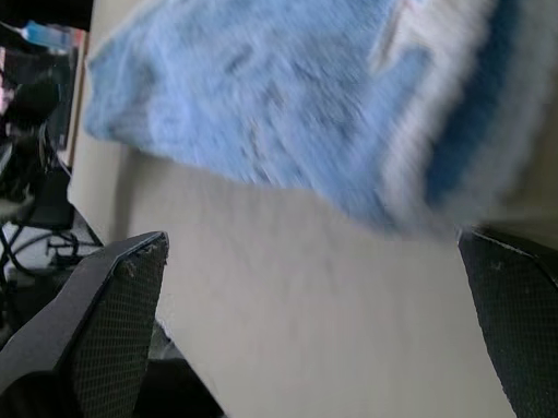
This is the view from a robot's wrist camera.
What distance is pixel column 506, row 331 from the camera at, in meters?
It's about 0.080 meters away.

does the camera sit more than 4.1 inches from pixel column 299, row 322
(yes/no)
Yes

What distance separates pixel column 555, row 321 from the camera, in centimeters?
It's about 6.8 centimeters away.

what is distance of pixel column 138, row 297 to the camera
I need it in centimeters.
Around 8.2 centimeters.

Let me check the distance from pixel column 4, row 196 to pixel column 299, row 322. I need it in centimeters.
Just about 29.3 centimeters.

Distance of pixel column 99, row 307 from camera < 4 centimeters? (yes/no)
No

